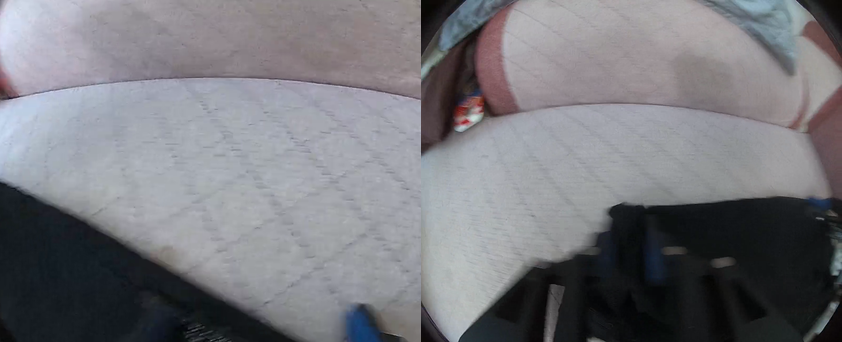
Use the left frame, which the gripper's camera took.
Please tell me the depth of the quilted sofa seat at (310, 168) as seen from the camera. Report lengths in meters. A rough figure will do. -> It's 0.12 m away.
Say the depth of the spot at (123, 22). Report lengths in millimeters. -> 252 mm.
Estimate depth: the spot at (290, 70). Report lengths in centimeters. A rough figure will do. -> Its depth is about 22 cm.
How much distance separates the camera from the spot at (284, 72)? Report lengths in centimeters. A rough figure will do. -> It's roughly 22 cm from the lens.
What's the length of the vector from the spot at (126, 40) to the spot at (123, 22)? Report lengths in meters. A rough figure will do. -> About 0.02 m.
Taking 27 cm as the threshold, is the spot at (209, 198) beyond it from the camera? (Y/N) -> N
